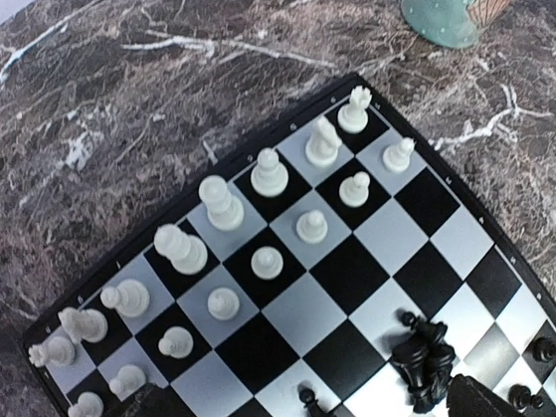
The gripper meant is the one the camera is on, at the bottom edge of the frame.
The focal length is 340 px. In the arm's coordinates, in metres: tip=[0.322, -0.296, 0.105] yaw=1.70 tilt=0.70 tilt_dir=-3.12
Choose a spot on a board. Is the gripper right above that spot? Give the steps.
Board: pixel (424, 251)
Going straight down, the gripper lands at: (296, 370)
Error right in the picture ≈ 0.071 m
Error up in the picture ≈ 0.060 m
Picture right, in the arm's axes = (cos(yaw), sin(yaw)) = (cos(1.70), sin(1.70)) = (-0.129, 0.992)
Picture up, in the arm's axes = (-sin(yaw), cos(yaw)) = (-0.992, -0.129)
Move = error right * picture right + error up * picture up = 0.071 * (-0.129, 0.992) + 0.060 * (-0.992, -0.129) = (-0.069, 0.063) m
Target = tip + move = (0.322, -0.296) + (-0.069, 0.063) = (0.253, -0.233) m
Distance to move = sqrt((-0.069)^2 + 0.063^2) = 0.093 m
Lined up (within 0.02 m)? 0.093 >= 0.02, so no
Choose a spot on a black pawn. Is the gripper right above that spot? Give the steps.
Black pawn: pixel (521, 398)
Going straight down, the gripper lands at: (296, 370)
Error right in the picture ≈ 0.133 m
Error up in the picture ≈ -0.033 m
Picture right, in the arm's axes = (cos(yaw), sin(yaw)) = (cos(1.70), sin(1.70)) = (-0.129, 0.992)
Picture up, in the arm's axes = (-sin(yaw), cos(yaw)) = (-0.992, -0.129)
Move = error right * picture right + error up * picture up = 0.133 * (-0.129, 0.992) + (-0.033) * (-0.992, -0.129) = (0.016, 0.136) m
Target = tip + move = (0.322, -0.296) + (0.016, 0.136) = (0.338, -0.160) m
Distance to move = sqrt(0.016^2 + 0.136^2) = 0.137 m
Lined up (within 0.02 m)? 0.137 >= 0.02, so no
